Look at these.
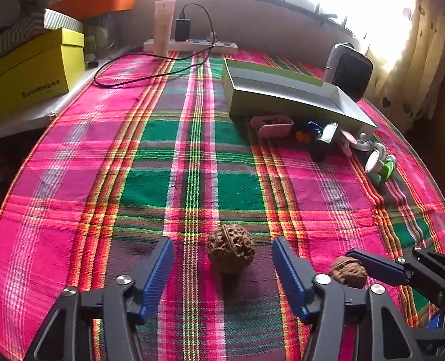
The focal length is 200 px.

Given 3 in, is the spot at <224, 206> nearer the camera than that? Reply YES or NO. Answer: NO.
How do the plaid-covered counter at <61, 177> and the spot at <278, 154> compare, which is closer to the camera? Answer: It looks like the plaid-covered counter at <61, 177> is nearer.
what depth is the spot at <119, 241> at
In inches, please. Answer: About 5 in.
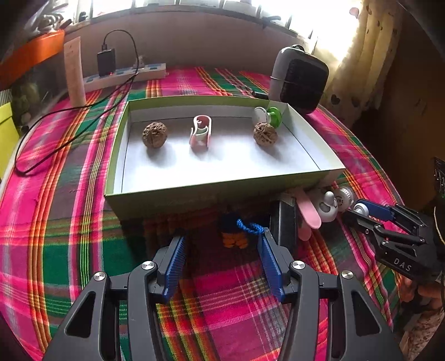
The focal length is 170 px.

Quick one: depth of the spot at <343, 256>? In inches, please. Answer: Close to 5 in.
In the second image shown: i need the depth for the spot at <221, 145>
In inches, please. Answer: Depth: 8 in.
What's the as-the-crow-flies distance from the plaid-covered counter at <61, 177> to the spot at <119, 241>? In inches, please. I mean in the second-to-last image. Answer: Best guess: 4 in.
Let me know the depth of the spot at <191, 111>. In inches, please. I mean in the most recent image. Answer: Somewhere near 8 in.
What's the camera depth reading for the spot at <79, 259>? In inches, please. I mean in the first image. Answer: Close to 4 in.
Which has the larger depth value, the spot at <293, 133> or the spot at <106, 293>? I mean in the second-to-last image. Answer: That's the spot at <293, 133>.
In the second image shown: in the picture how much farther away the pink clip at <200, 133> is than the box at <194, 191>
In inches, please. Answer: About 3 in further away.
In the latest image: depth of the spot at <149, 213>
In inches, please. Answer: It's roughly 5 in from the lens.
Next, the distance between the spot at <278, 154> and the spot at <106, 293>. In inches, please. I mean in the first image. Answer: I get 7 in.
